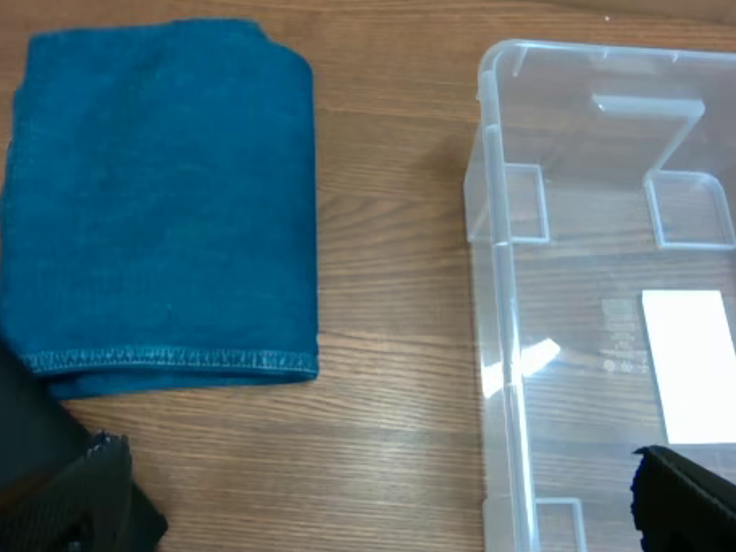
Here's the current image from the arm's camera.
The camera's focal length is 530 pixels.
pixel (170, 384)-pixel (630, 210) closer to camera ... pixel (170, 384)
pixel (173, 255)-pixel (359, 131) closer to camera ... pixel (173, 255)
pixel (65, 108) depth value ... 40cm
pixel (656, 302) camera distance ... 43cm
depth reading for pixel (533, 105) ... 39cm
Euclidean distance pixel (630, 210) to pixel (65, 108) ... 47cm
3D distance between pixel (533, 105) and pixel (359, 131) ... 16cm
